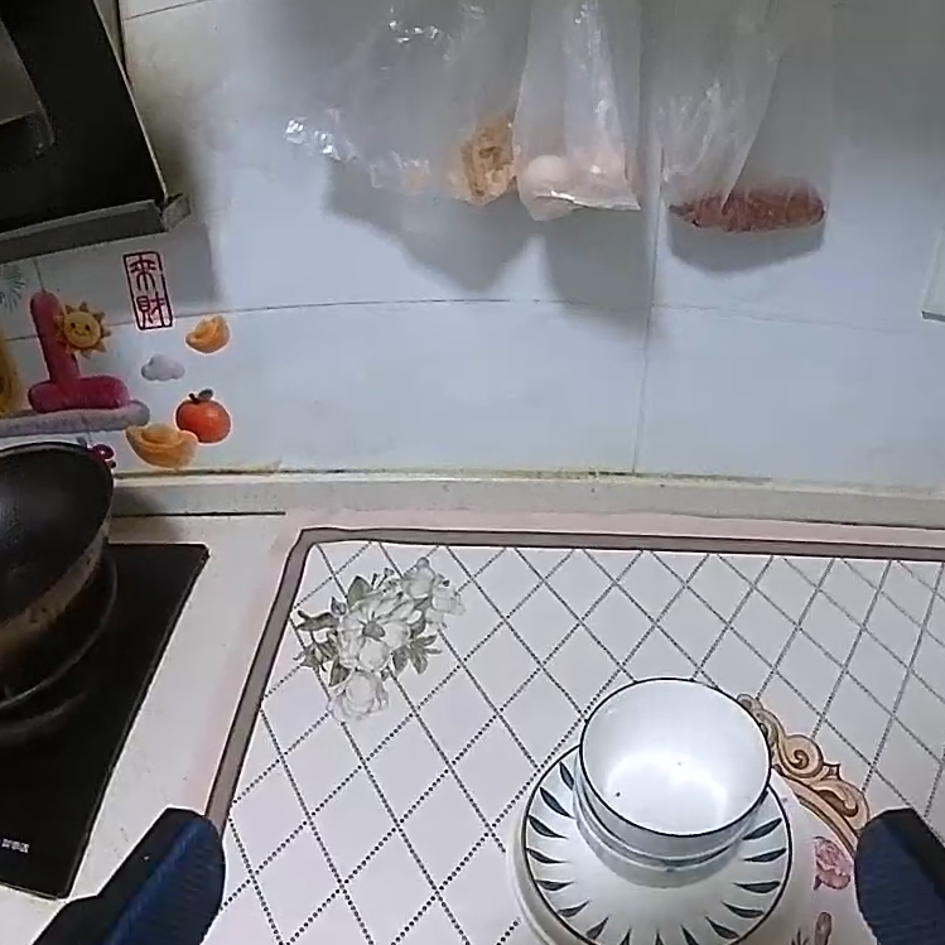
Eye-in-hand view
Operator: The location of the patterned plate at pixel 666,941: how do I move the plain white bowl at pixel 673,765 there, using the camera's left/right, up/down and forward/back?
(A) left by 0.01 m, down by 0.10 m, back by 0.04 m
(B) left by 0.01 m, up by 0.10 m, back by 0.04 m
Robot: (A)
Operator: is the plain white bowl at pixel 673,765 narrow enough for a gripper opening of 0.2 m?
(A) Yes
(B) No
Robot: (A)
